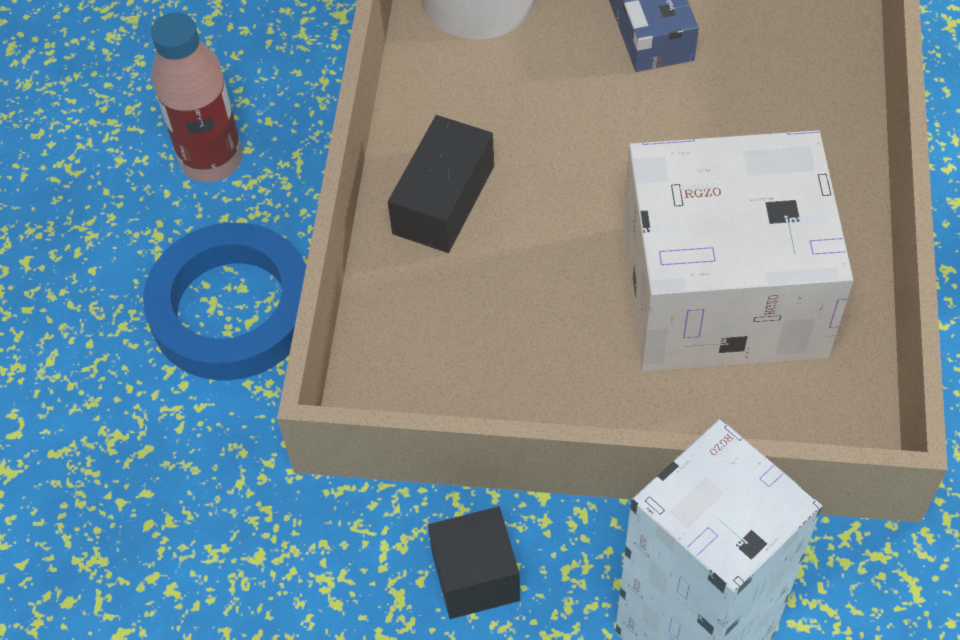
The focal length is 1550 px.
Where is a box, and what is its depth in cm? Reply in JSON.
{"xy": [713, 545], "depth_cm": 76.3}
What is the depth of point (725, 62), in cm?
117.0
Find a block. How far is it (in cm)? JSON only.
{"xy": [474, 562], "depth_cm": 92.0}
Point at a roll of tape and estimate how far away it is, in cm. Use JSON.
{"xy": [204, 258], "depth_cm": 107.7}
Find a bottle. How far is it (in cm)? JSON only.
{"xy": [194, 100], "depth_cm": 105.3}
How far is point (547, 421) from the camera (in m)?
1.01
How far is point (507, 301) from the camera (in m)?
1.06
